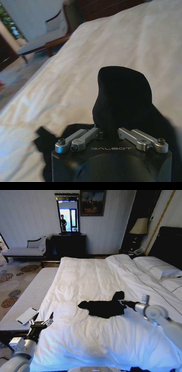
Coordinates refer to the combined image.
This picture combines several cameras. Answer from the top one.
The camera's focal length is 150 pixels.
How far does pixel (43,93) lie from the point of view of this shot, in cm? 69.7 centimeters
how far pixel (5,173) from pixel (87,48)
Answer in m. 0.721 meters
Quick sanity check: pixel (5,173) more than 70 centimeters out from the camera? no
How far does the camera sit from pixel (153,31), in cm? 69.3 centimeters
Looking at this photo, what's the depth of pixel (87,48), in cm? 90.9 centimeters
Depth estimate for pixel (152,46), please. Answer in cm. 59.6 centimeters
